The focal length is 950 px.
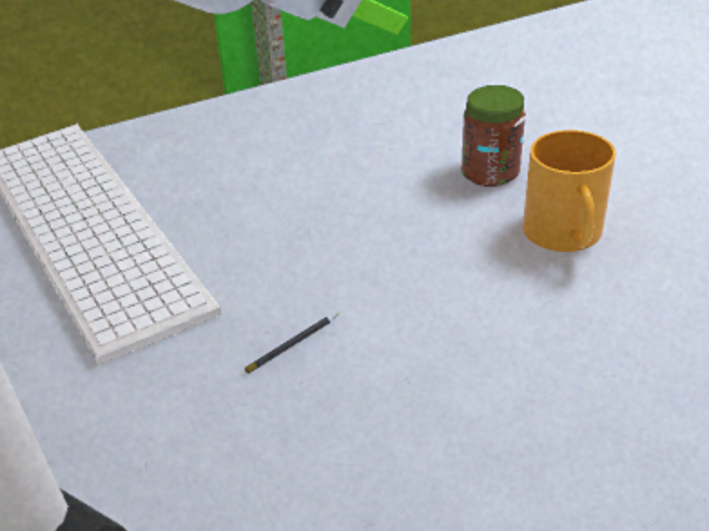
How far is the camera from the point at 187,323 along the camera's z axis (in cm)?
90.1

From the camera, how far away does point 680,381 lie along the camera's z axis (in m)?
0.834

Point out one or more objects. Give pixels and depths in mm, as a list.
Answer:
- mug (568, 194): 937 mm
- jar (492, 135): 1028 mm
- pen (289, 343): 877 mm

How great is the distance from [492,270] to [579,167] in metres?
0.145

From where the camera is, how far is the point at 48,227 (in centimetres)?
102.2

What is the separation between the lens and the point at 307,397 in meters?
0.831

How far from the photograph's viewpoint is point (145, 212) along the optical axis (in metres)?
1.042

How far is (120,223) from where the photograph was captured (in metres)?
1.021

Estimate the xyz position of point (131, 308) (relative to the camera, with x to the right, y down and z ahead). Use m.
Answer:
(-0.218, 0.042, 0.908)

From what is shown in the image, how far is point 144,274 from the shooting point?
0.955 m

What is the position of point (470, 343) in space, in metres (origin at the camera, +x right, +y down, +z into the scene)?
(0.104, 0.072, 0.879)

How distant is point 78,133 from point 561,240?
612mm

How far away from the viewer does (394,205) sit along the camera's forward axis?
1.055 metres
